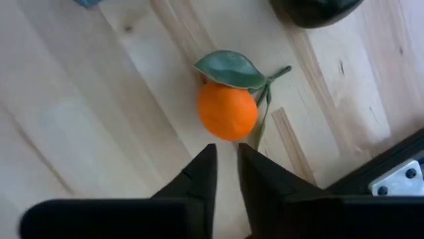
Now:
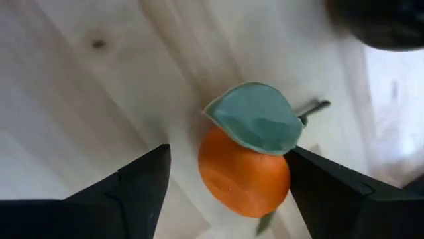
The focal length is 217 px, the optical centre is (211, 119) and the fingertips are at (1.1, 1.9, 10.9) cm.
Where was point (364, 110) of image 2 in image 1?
[318, 82]
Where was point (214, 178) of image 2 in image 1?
[208, 115]
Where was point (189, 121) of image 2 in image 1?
[185, 82]
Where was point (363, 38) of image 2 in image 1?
[299, 20]
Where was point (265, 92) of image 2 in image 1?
[232, 55]
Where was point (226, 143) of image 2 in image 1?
[211, 86]
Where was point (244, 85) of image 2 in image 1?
[219, 51]
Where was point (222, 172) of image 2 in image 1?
[212, 108]
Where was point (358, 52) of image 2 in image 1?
[303, 37]
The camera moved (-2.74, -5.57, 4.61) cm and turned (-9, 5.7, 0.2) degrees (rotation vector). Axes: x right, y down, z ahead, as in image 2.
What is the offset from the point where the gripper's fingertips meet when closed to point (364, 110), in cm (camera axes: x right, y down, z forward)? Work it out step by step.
Same point in image 1: (318, 82)
Lens distortion: small
With the camera's turn undone = (318, 82) rotated by (9, -5.7, -0.2) degrees = (296, 48)
Disparity in x = 296 − 364 = -68 px
Pixels from centre = 296 − 211 = 85 px
Depth = (focal length × move right − pixels from centre × move ahead) ÷ disparity = (217 × (-2.74) − 85 × 4.61) ÷ (-68) = (-594.58 − 391.85) ÷ (-68) = -986.43 ÷ (-68) = 14.5 cm
Right of the camera ≈ 10.4 cm
Down from the camera ≈ -0.6 cm
From the fingertips = (right, down, depth) − fingertips = (10.4, -0.6, 14.5) − (1.1, 1.9, 10.9) = (9.3, -2.5, 3.6) cm
Is that point where the fingertips would close? no
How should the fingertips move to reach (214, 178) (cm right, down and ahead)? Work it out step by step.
Same point in image 1: (208, 115)
Lens distortion: small
With the camera's turn undone = (208, 115) rotated by (9, -5.7, -0.2) degrees = (186, 80)
Disparity in y = 80 − 178 = -98 px
Pixels from centre = 80 − 119 = -39 px
Depth = (focal length × move down − pixels from centre × move ahead) ÷ disparity = (217 × (-5.57) − (-39) × 4.61) ÷ (-98) = (-1208.69 − (-179.79)) ÷ (-98) = -1028.9 ÷ (-98) = 10.5 cm
Right of the camera = (x − centre x) × depth ÷ focal length = (214 − 211) × 10.5 ÷ 217 = 0.1 cm
Down from the camera = (y − centre y) × depth ÷ focal length = (178 − 119) × 10.5 ÷ 217 = 2.9 cm
From the fingertips = (right, down, depth) − fingertips = (0.1, 2.9, 10.5) − (1.1, 1.9, 10.9) = (-1.0, 1.0, -0.4) cm
Is that point where the fingertips would close? yes
